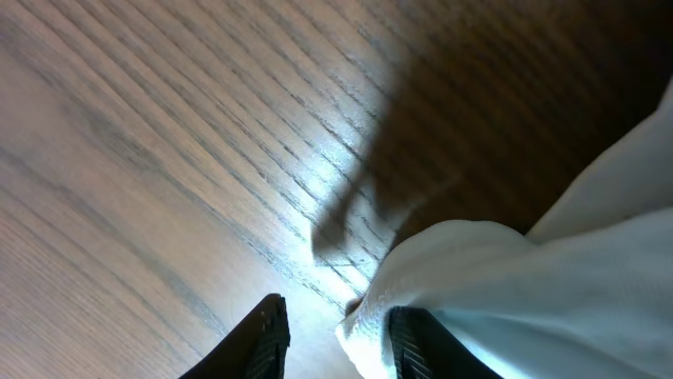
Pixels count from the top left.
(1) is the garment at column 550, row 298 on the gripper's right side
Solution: Yes.
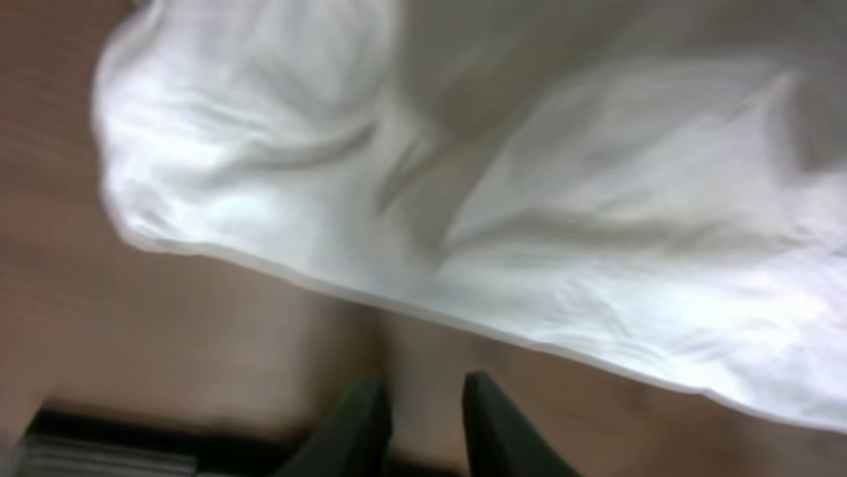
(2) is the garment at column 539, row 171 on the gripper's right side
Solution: Yes.
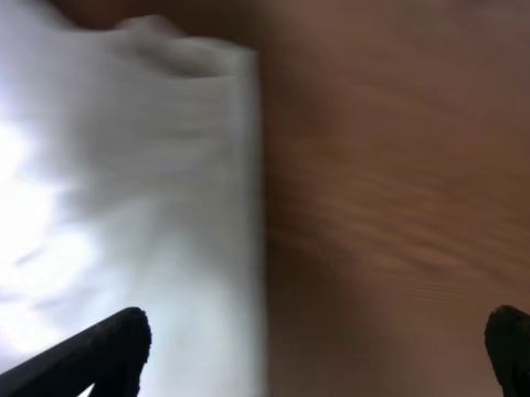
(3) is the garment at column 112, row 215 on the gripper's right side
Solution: No.
